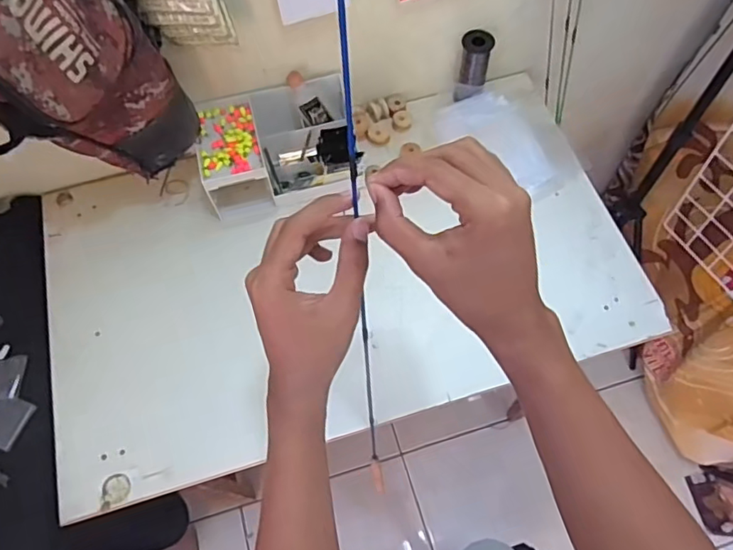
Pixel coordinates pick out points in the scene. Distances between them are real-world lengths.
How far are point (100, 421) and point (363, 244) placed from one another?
537mm

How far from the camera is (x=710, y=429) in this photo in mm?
1230

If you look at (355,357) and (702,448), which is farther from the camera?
(702,448)

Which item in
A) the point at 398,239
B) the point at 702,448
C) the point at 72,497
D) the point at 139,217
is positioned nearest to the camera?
the point at 398,239

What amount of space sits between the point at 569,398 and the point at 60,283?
73.9cm

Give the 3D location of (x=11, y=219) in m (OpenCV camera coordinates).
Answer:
(-0.537, -0.084, 0.858)

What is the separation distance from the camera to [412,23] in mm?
810

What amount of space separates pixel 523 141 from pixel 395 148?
200 millimetres

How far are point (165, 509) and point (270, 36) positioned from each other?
809 mm

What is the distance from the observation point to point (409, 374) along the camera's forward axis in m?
0.748

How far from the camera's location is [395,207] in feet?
1.108

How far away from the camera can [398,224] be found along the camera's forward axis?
1.097ft

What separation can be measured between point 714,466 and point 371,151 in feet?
3.475

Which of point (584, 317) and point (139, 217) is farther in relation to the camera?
point (139, 217)

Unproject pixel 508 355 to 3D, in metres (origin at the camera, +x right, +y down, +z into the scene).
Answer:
(0.086, 0.048, 0.340)

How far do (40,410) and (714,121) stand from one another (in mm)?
1174

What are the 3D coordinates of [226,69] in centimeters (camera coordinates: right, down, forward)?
(-19.2, -28.1, 77.5)

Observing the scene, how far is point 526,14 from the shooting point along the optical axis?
0.875m

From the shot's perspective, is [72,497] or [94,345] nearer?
[72,497]

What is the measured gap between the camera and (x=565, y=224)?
827 mm

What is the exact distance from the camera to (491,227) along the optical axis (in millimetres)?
306

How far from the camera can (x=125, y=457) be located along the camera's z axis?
27.85 inches

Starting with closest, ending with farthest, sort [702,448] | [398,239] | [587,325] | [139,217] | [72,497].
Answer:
[398,239] < [72,497] < [587,325] < [139,217] < [702,448]
